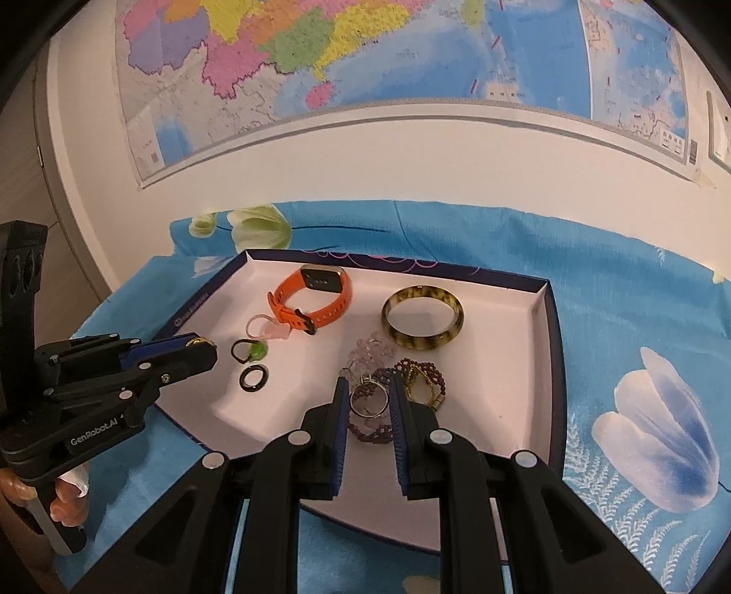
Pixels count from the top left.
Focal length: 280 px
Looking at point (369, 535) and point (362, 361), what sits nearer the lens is point (369, 535).
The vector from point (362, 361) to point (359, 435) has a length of 2.0 inches.
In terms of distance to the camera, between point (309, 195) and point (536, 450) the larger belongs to point (309, 195).
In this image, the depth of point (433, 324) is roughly 7.9 inches.
